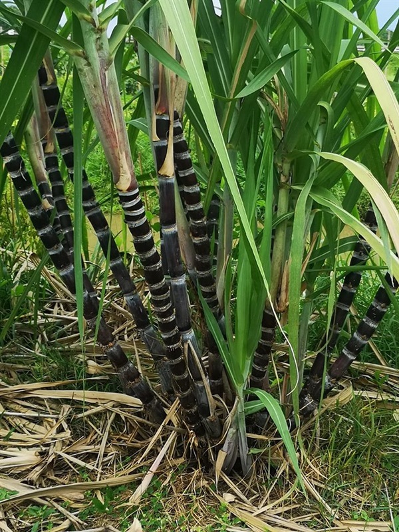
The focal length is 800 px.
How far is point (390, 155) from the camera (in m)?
1.840
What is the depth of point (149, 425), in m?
2.145
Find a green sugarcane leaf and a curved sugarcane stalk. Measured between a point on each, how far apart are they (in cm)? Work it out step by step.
Green sugarcane leaf: pixel (77, 185), depth ~ 151.0 cm
Curved sugarcane stalk: pixel (130, 197), depth ~ 162.3 cm
Difference in the image plane ~ 9.2 cm
Depth difference = 162.3 - 151.0 = 11.3 cm
Total distance = sqrt(difference in the image plane**2 + depth difference**2) = sqrt(9.2**2 + 11.3**2) = 14.6 cm
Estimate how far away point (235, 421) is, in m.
1.907
